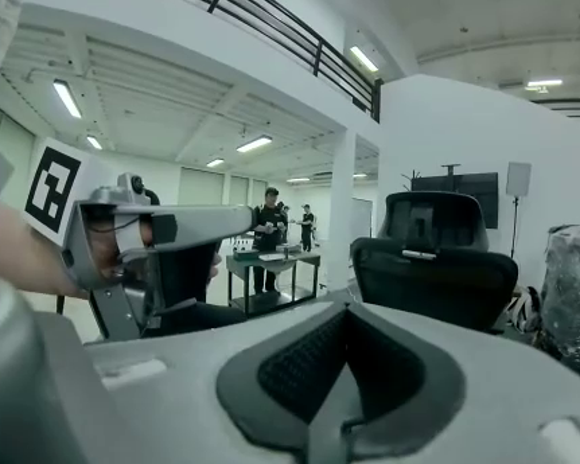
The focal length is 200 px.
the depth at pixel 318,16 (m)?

It's roughly 2.202 m from the lens.

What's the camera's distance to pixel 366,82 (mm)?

Somewhere near 2838 mm.

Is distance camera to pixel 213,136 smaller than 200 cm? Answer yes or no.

No.

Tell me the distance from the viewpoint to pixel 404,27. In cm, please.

313.3 cm from the camera.

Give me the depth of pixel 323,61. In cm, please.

224.2 cm.

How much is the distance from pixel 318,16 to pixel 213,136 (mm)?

Somewhere around 2955 mm.

